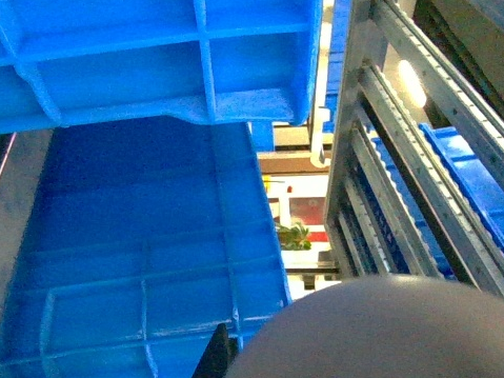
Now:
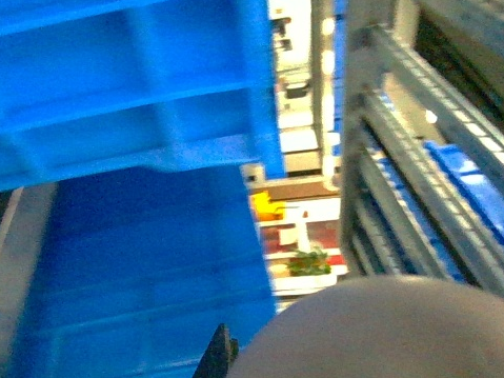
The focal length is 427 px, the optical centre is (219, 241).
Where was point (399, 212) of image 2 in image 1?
[389, 192]
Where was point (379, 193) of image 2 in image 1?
[369, 172]
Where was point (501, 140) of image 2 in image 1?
[502, 125]
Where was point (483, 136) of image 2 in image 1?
[484, 120]
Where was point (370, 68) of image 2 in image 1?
[374, 43]
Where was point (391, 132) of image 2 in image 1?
[390, 110]
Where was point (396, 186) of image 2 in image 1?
[386, 167]
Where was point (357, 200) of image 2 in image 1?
[346, 178]
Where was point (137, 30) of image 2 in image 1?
out of view
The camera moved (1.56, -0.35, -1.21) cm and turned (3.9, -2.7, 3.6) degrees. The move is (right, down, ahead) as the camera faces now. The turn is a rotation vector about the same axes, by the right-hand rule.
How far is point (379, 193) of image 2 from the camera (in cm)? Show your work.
Same point in image 1: (369, 172)
Lens distortion: small
With the camera's turn undone = (369, 172) rotated by (-3.9, 2.7, -3.6) degrees = (387, 191)
Disparity in x = 387 - 379 = 8 px, too small to triangulate
Estimated depth ≈ 103.8 cm
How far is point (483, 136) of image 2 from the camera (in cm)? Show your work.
Same point in image 1: (484, 120)
Lens distortion: small
With the camera's turn undone = (484, 120) rotated by (-3.9, 2.7, -3.6) degrees = (500, 131)
Disparity in x = 500 - 483 = 17 px
Pixels from centre = 500 - 219 = 281 px
Depth = (focal length · move right - pixels from centre · move ahead) / disparity = (427 · 1.56 - 281 · (-1.21)) / 17 = (666.12 - (-340.01)) / 17 = 1006.13 / 17 = 59.2 cm
